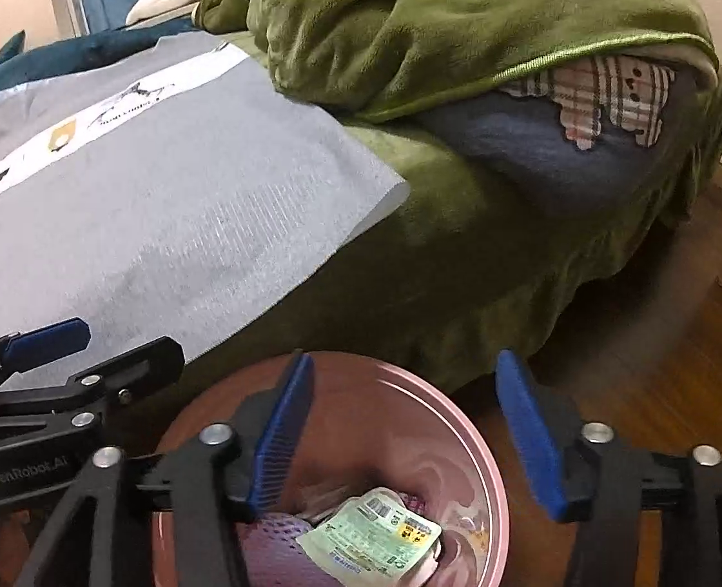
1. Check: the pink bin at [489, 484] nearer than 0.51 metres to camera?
Yes
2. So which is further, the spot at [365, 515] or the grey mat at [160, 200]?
The spot at [365, 515]
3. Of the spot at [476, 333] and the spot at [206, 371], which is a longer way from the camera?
The spot at [476, 333]
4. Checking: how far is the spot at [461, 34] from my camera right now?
0.207 metres
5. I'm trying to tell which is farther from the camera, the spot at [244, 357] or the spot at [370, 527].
The spot at [370, 527]
